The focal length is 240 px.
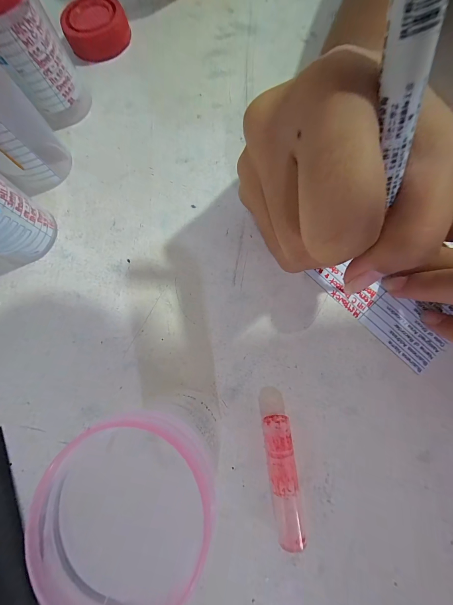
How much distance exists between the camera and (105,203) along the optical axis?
5.64 inches

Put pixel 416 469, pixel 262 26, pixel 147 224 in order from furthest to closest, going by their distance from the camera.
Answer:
pixel 262 26 > pixel 147 224 > pixel 416 469

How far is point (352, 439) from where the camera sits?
0.111 m

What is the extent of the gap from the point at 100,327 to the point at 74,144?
12.1 cm

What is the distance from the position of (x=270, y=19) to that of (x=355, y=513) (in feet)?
0.977

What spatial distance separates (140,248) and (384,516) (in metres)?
0.169

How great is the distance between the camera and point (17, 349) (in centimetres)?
12.7

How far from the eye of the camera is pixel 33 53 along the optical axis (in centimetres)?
12.0

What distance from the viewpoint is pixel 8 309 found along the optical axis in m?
0.132

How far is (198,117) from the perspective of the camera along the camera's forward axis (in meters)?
0.154

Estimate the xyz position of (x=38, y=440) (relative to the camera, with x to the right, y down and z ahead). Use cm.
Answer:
(-9.0, 6.6, 11.7)

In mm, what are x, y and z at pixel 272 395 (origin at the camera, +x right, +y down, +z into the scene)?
(22, 44, 117)

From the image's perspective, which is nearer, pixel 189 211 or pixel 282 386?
pixel 282 386

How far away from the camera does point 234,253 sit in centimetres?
13.3

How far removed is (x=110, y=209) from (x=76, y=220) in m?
0.021

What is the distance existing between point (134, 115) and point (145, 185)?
54 mm

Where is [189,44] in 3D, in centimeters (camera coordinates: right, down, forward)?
(-2.6, -17.8, 16.4)

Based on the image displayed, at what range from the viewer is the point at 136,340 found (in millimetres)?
125

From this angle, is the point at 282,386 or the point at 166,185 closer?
the point at 282,386

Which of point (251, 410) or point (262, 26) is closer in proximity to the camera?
point (251, 410)

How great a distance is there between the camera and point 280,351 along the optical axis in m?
0.121

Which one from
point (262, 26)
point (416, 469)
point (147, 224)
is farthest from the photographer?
point (262, 26)
